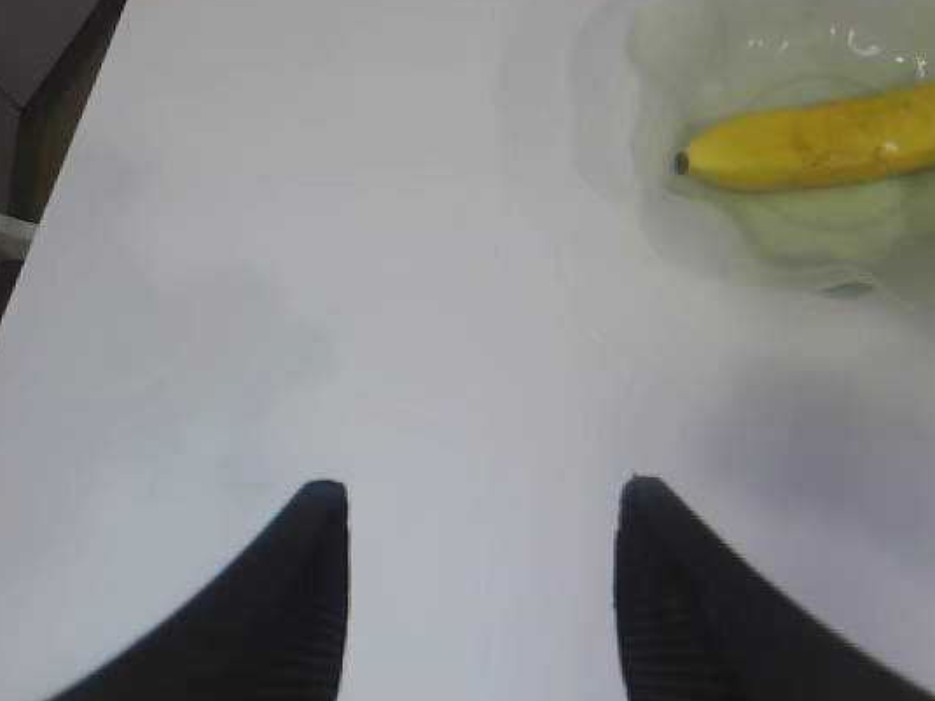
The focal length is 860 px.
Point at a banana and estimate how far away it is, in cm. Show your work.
Pixel: (860, 131)
Edges: (853, 99), (871, 179)
Span in the image = √((871 - 853)² + (179 - 99)²) = 82 px
Physical span ≈ 3.9 cm
Depth = focal length × physical span / span in the image = 860 × 3.9 / 82 = 40.9 cm
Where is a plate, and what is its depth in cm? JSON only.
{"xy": [747, 28], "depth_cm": 44.7}
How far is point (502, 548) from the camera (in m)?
0.38
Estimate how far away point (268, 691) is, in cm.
8.0
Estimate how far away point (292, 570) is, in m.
0.09
